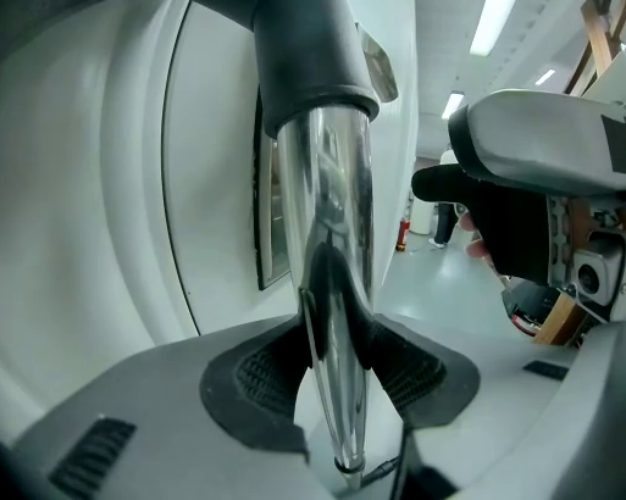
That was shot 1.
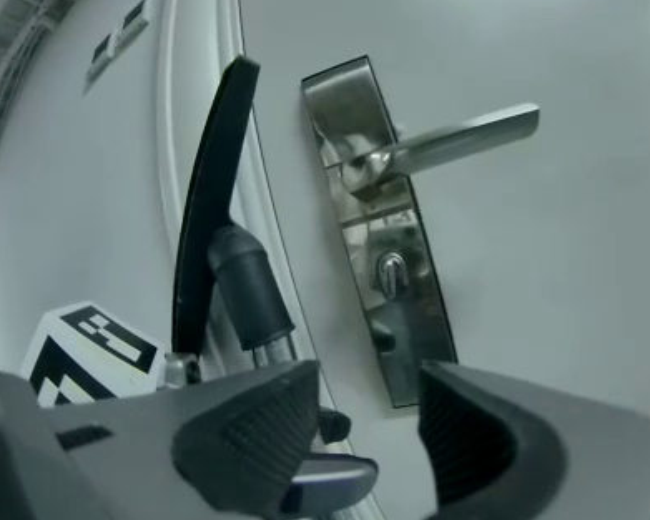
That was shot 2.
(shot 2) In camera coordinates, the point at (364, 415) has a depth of 238 millimeters.
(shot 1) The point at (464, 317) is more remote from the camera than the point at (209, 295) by 1296 millimeters.
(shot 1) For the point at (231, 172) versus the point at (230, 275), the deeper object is the point at (230, 275).
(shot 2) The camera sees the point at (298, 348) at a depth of 244 millimeters.
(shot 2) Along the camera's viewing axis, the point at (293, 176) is 226 millimeters out.
